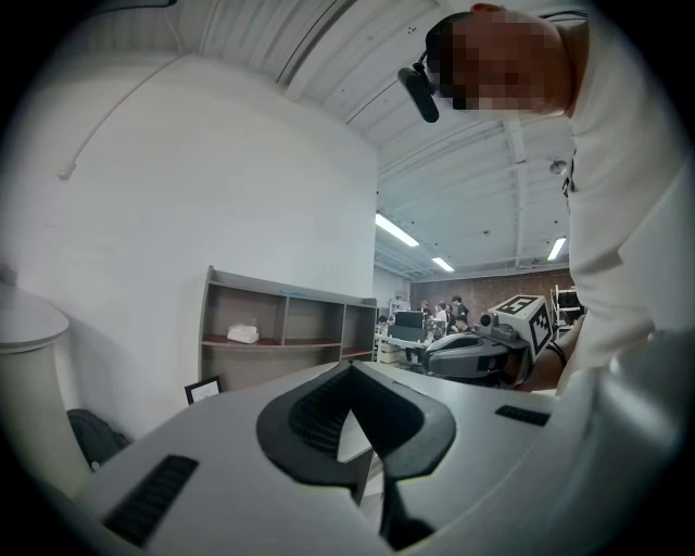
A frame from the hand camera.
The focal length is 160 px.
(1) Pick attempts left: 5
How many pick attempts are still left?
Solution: 5 pick attempts
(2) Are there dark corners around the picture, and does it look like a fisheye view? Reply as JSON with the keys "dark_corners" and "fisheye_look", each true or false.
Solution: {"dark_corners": true, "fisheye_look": true}
(3) Let me know whether the point seen at (314, 307) is farther from the camera than 0.4 metres.
Solution: yep
(4) Between the point at (374, 184) and the point at (460, 232), which is nearer the lens? Answer in a sentence.
Solution: Between the point at (460, 232) and the point at (374, 184), the one closer to the camera is the point at (374, 184).
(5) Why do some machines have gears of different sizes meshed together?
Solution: Meshing gears of different sizes lets a machine trade speed for turning force, or the other way round.
(6) I want the one farther from the camera, the point at (362, 184) or the point at (240, 315). Answer in a sentence.
Solution: Seen from the camera, of the point at (362, 184) and the point at (240, 315) the further one is the point at (362, 184).
(7) How far back from the lens is the point at (266, 279) in meters? Answer in a sentence.
Solution: The point at (266, 279) has a depth from the camera of 0.73 metres.
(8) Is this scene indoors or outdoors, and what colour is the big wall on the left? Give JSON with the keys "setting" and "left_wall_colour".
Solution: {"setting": "indoors", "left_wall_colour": "white"}
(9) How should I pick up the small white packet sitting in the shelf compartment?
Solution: Grip it gently from the sides so you don't crush it, and lift it straight out of the compartment.
